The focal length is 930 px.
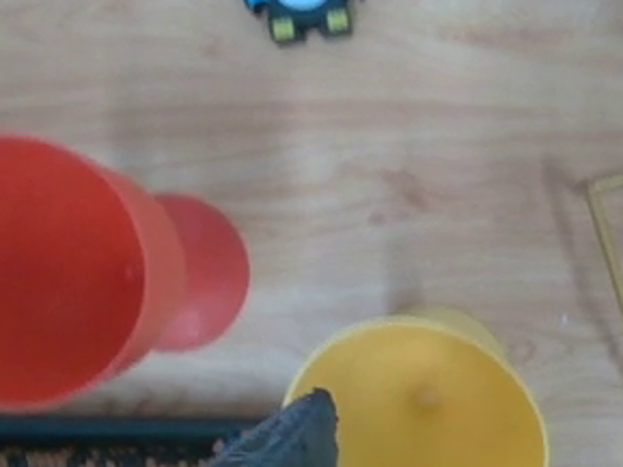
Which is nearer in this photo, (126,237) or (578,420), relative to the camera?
(126,237)

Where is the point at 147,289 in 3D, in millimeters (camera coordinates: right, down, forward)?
(-48, 18, 298)

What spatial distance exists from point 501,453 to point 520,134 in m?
0.184

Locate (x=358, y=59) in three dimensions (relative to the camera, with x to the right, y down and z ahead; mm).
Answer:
(24, -83, 456)

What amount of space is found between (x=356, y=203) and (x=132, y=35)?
0.430ft

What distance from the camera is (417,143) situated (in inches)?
17.73

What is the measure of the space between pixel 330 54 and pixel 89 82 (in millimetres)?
114

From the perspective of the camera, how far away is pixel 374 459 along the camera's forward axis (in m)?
0.351

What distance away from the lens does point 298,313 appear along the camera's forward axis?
458 millimetres

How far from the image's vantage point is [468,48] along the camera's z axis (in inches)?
17.62

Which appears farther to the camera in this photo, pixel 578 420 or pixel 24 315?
pixel 578 420

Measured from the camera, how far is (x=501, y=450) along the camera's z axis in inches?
12.27

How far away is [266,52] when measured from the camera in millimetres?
463

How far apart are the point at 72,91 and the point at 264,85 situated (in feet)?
0.295

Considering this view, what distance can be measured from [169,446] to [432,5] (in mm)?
238

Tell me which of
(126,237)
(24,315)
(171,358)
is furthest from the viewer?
(171,358)

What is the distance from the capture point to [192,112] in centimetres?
46.8

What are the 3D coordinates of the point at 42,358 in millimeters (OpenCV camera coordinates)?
(-87, 42, 332)

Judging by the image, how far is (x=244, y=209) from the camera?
463mm

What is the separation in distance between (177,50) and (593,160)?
0.669 ft

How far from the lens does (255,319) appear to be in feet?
1.513

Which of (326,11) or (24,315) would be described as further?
(326,11)

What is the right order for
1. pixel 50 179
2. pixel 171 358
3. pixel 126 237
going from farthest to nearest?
pixel 171 358 → pixel 126 237 → pixel 50 179
